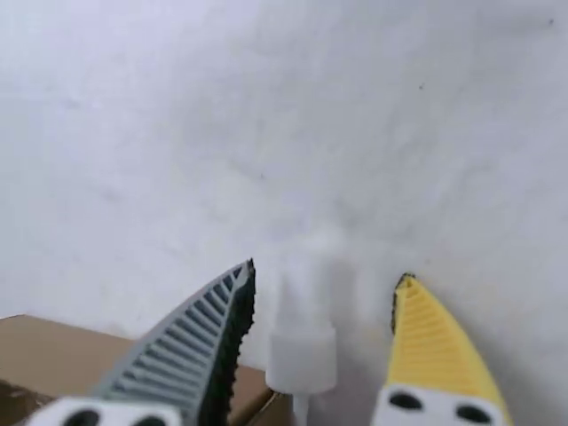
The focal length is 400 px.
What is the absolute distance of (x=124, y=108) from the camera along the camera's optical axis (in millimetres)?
186

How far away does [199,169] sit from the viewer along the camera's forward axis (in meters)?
0.169

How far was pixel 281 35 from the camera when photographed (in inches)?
6.00

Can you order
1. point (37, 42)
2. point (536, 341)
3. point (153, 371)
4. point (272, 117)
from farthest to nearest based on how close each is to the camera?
point (37, 42) → point (272, 117) → point (536, 341) → point (153, 371)

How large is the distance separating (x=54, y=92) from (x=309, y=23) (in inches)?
5.52

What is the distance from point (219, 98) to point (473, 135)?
97mm

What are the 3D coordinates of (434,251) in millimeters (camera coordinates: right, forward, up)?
(49, 131, -12)

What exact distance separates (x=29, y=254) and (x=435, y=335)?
207 mm

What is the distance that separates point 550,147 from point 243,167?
103 mm

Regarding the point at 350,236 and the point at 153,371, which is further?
the point at 350,236

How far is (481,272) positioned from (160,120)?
0.462 feet

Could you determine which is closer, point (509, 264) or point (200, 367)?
point (200, 367)

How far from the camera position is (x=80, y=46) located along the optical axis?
199 millimetres

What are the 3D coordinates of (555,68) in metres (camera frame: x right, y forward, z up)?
(0.079, 0.117, 0.042)

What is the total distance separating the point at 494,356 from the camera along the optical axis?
0.408 feet

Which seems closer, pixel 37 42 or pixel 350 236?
pixel 350 236

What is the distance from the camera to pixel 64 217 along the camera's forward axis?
0.202 metres

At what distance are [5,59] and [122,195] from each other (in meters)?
0.115

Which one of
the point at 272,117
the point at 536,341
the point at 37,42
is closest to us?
the point at 536,341

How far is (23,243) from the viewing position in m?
0.215

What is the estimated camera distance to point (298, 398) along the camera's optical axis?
14.4cm

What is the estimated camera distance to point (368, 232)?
0.140 m

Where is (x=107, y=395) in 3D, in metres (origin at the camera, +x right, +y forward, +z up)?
(-0.036, 0.081, -0.036)
